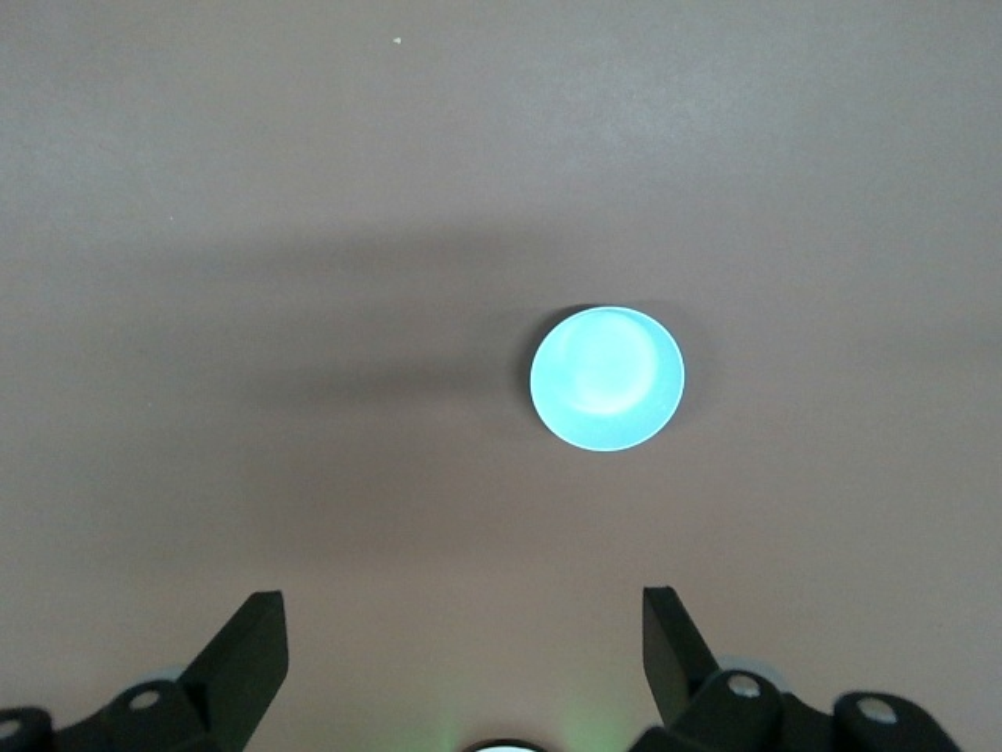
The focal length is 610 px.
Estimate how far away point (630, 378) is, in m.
0.518
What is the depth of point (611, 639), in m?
0.614
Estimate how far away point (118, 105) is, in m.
0.464
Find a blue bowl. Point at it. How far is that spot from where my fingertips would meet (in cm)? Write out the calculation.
Where the fingertips would meet: pixel (464, 599), depth ~ 16.4 cm
Blue bowl: pixel (608, 378), depth ~ 52.0 cm
Forward = object depth - fingertip depth = 52.0 - 16.4 = 35.6 cm
Right of the fingertips ~ 9.9 cm
Down from the fingertips ~ -6.0 cm
Total distance = sqrt(forward**2 + right**2 + down**2) = sqrt(35.6**2 + 9.9**2 + (-6.0)**2) = 37.4 cm
